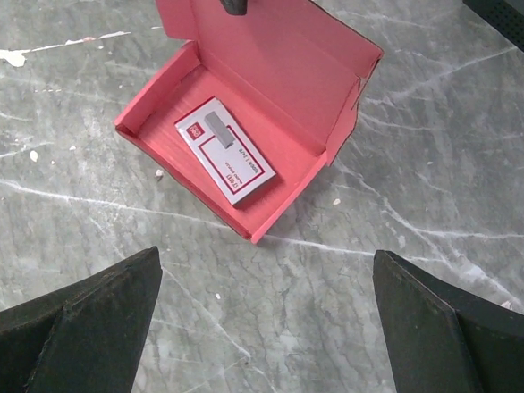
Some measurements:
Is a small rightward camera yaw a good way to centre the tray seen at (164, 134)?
no
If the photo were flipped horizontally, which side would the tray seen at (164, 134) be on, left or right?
right
